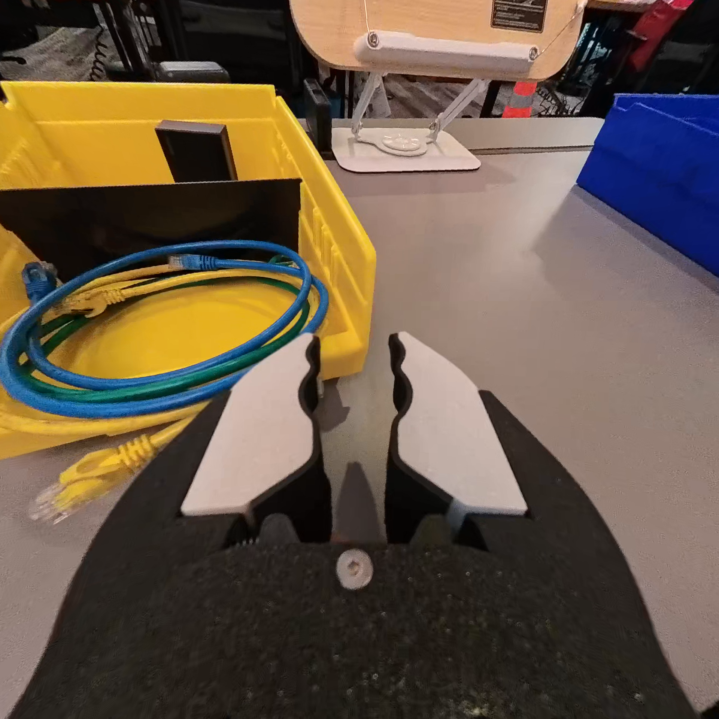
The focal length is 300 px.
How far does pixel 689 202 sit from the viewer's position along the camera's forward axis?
1.111 feet

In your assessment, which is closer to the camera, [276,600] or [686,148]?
[276,600]

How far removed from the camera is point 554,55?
366 mm

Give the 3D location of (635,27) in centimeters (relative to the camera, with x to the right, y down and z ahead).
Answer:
(178.4, -214.4, 194.8)

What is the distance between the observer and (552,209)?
1.327ft

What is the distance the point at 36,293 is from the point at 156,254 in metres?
0.070

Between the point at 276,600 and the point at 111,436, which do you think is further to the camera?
the point at 111,436

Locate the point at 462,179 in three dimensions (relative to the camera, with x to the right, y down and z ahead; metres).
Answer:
(0.150, -0.264, 0.442)

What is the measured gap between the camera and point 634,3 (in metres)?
1.930

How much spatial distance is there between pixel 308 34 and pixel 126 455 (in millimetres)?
411

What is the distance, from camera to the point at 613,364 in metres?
0.248

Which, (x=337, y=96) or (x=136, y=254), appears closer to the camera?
(x=136, y=254)

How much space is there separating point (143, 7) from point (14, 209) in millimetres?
3495

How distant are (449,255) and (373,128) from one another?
373 mm

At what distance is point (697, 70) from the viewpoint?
2.017 meters

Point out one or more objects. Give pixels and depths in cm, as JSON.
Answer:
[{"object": "yellow plug", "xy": [92, 469], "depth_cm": 12.4}, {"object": "blue bin", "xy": [662, 172], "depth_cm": 35.4}, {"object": "switch", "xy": [196, 152], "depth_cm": 26.5}, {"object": "yellow bin", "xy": [342, 249], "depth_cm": 17.4}]

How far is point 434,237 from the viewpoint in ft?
1.119

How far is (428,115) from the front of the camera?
2.779 m
